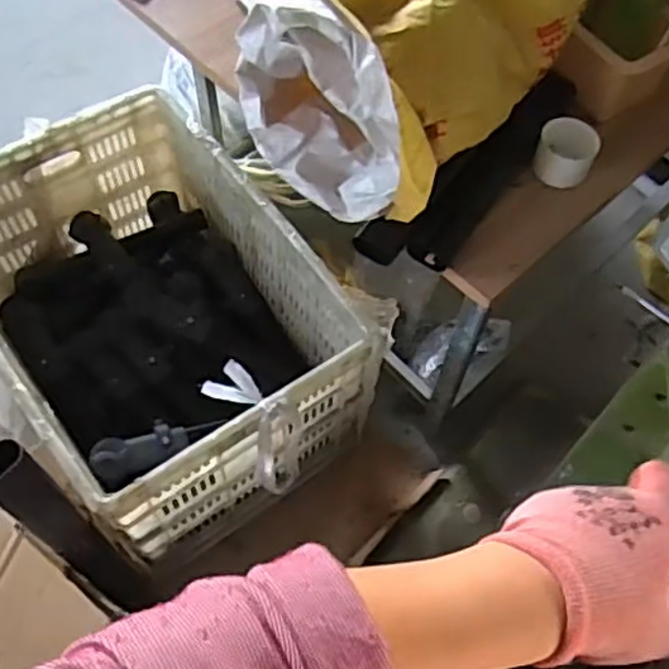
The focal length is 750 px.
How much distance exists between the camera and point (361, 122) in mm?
696

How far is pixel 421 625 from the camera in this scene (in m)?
0.292

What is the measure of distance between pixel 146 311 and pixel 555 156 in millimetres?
821

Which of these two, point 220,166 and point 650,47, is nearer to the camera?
point 650,47

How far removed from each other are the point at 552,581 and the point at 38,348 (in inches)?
48.78

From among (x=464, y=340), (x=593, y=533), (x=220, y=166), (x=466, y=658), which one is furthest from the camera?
(x=220, y=166)

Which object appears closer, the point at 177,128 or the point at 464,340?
the point at 464,340

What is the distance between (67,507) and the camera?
76.0 centimetres

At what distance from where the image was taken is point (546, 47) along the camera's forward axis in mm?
778

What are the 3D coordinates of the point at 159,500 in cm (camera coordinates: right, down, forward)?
(-25.5, 24.3, 110.8)

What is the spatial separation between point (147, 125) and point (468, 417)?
2.724 ft

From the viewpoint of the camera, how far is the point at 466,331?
3.733ft

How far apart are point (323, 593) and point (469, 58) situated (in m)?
0.568

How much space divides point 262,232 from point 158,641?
106.3 cm

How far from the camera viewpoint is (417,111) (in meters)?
0.693

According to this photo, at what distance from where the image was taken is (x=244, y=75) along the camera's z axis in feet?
2.526

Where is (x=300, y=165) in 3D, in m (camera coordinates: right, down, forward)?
(-0.035, -0.178, 0.789)

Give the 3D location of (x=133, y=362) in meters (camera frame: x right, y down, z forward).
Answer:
(-0.367, 0.051, 1.384)

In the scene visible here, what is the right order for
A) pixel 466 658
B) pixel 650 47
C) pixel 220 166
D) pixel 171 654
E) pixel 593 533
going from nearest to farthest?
pixel 171 654, pixel 466 658, pixel 593 533, pixel 650 47, pixel 220 166

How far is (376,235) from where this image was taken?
771mm

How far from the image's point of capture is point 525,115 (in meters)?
0.918

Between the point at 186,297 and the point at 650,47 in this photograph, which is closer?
the point at 650,47

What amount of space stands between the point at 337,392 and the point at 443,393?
20.2 cm
